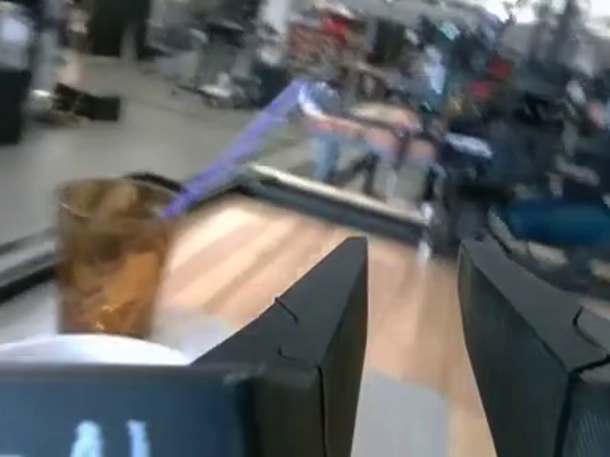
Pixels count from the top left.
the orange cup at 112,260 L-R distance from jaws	Left: 19.8 centimeters.
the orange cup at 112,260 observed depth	36.2 centimeters.
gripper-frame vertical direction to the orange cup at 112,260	Down.
